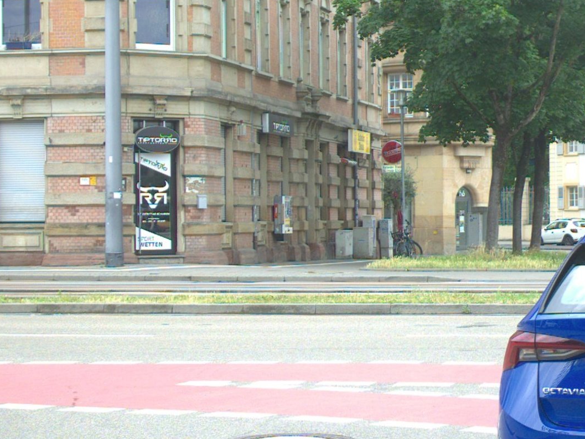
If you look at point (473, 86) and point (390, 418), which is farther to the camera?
point (473, 86)

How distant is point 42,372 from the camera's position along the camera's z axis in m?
17.5

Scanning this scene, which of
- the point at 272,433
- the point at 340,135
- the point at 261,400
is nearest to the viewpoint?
the point at 272,433

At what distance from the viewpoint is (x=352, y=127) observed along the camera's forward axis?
59744mm

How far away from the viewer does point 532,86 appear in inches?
1942

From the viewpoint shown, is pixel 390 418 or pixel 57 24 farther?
pixel 57 24

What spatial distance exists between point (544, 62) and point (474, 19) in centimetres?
667

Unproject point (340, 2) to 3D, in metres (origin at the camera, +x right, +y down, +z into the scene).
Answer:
(1.47, -6.61, 58.22)

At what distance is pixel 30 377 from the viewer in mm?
17146

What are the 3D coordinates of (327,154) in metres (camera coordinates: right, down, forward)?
(1.05, -1.91, 56.21)

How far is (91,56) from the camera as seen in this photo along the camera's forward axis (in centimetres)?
4333

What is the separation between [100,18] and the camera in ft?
142

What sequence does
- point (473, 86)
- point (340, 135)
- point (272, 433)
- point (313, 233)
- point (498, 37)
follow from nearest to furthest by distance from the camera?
1. point (272, 433)
2. point (498, 37)
3. point (473, 86)
4. point (313, 233)
5. point (340, 135)

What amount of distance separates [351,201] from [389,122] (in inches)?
249

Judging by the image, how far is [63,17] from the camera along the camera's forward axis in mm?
43449

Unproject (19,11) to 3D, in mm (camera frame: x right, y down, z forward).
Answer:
(-6283, -4751, 44037)

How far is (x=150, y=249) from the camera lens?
43.6 meters

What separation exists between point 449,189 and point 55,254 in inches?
1362

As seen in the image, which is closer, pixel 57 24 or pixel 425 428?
pixel 425 428

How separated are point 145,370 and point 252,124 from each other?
30153 millimetres

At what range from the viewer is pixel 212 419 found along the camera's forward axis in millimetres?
13368

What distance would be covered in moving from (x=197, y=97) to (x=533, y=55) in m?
8.01

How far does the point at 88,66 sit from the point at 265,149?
21.3 feet
